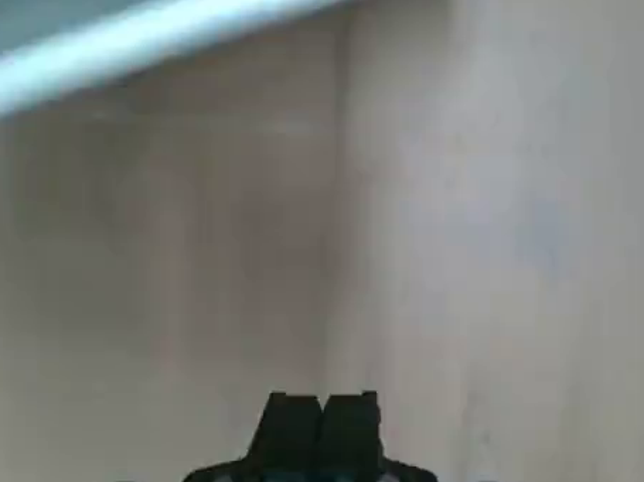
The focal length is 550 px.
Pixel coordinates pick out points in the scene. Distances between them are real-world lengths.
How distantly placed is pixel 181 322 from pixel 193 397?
5.9cm

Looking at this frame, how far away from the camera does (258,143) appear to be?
386mm

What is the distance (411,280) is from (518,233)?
8.1cm

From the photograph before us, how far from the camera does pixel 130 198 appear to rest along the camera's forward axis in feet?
1.32

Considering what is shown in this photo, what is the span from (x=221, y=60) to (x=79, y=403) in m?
0.28

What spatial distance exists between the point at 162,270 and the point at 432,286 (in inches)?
7.74

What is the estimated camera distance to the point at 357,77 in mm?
370

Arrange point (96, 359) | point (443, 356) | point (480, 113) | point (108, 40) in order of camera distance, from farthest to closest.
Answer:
point (96, 359)
point (443, 356)
point (480, 113)
point (108, 40)

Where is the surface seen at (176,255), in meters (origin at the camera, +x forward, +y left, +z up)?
(0.405, 0.105, -0.010)

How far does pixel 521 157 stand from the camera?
0.36 metres

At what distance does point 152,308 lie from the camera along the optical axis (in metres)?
0.41

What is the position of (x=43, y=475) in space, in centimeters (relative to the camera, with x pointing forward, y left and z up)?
(44.7, 22.3, -18.9)

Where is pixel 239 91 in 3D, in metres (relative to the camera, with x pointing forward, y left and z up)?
(0.382, 0.056, 0.103)

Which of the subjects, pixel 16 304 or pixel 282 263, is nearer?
pixel 282 263

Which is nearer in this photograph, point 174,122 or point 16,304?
point 174,122

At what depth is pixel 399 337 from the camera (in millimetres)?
392

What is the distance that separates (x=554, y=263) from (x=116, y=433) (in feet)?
1.16

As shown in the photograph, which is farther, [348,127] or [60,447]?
[60,447]

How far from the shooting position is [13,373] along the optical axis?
437 mm

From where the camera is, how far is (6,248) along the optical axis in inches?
16.63

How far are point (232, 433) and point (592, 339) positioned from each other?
10.80 inches

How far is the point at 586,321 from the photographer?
14.66 inches

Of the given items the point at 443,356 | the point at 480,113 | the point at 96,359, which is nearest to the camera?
the point at 480,113
